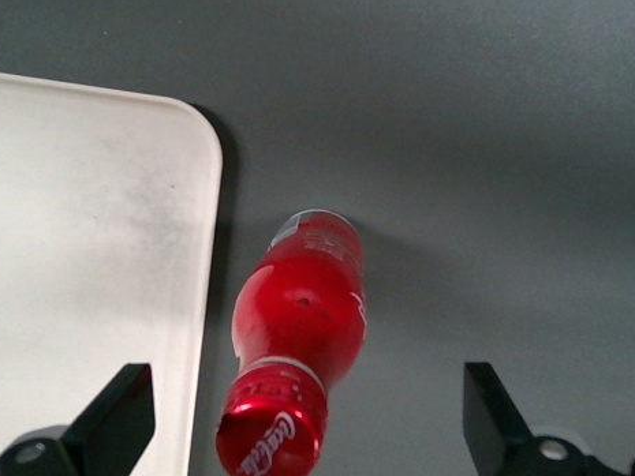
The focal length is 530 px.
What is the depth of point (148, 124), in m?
0.300
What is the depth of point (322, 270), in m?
0.198
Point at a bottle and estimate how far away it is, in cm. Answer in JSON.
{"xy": [299, 308], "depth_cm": 17.6}
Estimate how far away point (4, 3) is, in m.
0.293
